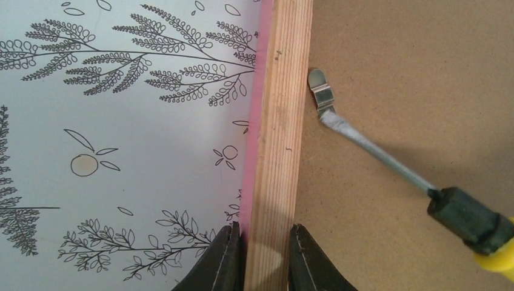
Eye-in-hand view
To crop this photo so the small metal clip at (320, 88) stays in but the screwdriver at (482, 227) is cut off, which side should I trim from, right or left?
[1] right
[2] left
[1] right
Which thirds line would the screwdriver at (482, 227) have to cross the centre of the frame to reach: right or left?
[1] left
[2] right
[1] left
